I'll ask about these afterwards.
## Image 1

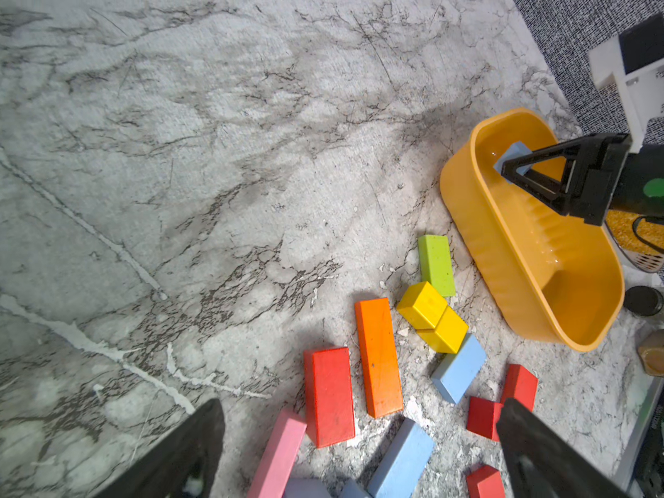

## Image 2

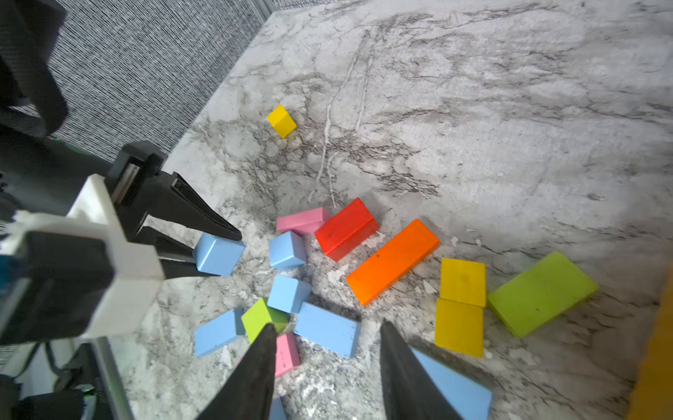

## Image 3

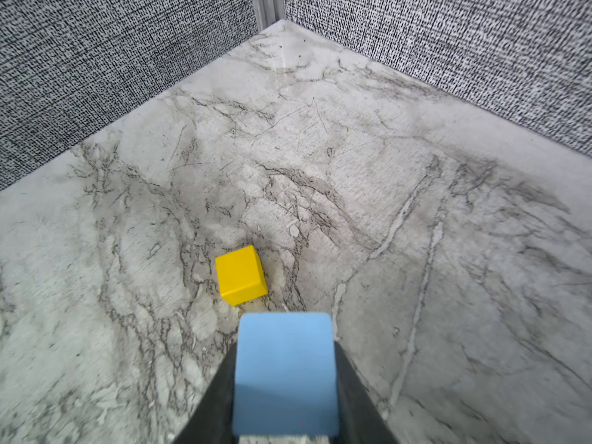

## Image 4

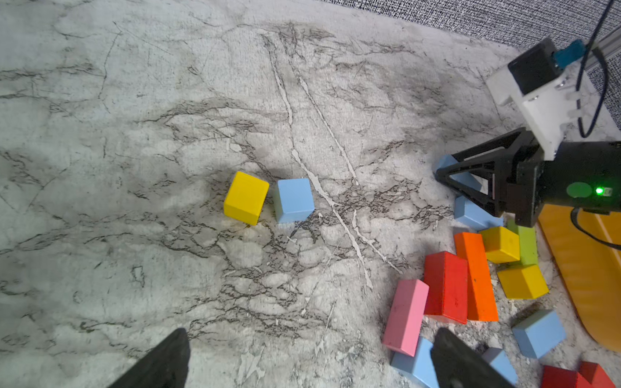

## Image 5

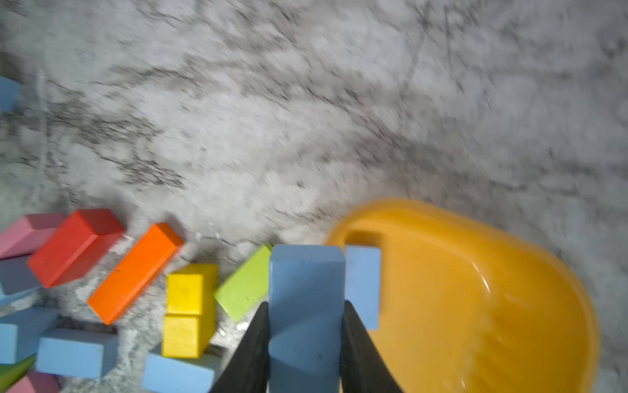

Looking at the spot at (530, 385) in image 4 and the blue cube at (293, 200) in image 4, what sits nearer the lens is the blue cube at (293, 200) in image 4.
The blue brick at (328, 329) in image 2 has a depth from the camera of 22 centimeters.
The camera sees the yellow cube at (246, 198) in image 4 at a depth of 20 centimeters.
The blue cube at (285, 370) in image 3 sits 7 centimeters from the camera.
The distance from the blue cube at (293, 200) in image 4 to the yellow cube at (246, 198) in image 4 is 4 centimeters.
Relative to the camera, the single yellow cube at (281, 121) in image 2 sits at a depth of 37 centimeters.
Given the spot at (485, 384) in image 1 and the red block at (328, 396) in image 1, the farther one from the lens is the spot at (485, 384) in image 1.
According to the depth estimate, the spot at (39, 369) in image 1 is 17 centimeters from the camera.
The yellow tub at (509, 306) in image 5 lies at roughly 17 centimeters from the camera.
